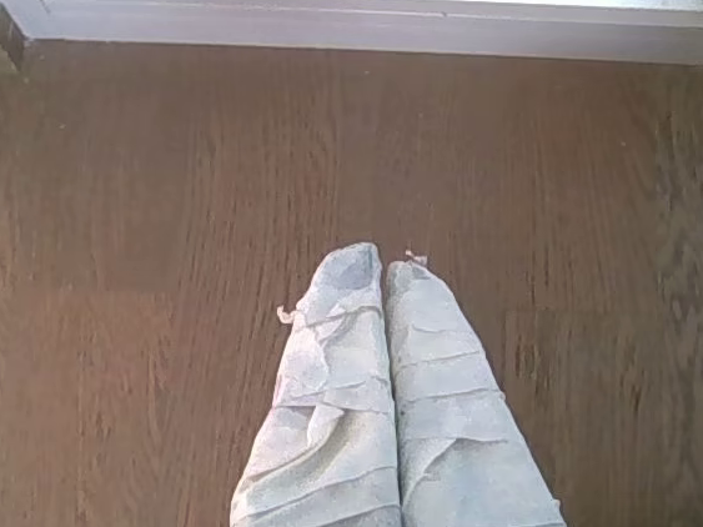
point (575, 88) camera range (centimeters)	74.1
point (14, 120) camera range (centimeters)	70.6
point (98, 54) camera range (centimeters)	72.6
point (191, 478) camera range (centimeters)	64.0
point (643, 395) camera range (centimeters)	67.7
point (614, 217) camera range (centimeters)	71.3
